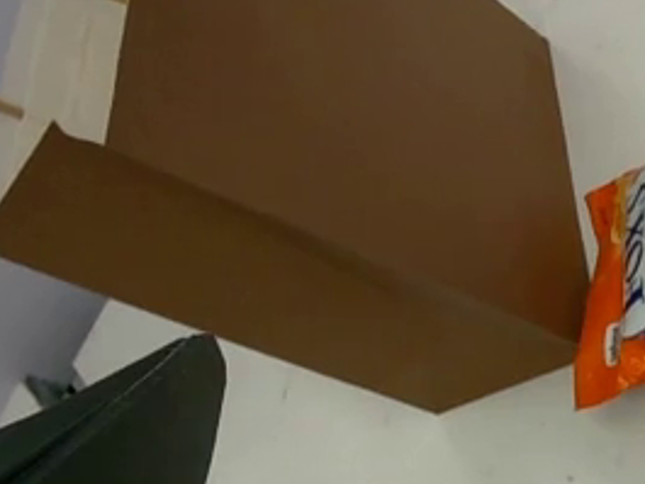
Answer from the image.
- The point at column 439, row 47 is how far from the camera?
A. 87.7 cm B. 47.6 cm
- B
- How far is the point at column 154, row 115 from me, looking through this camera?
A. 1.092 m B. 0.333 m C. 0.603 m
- B
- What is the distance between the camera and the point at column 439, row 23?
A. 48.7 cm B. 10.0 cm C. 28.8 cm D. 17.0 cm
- A
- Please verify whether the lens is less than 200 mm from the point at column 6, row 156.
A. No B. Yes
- A
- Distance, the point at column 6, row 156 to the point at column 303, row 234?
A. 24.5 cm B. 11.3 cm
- B
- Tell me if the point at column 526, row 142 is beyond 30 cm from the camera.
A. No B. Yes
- B
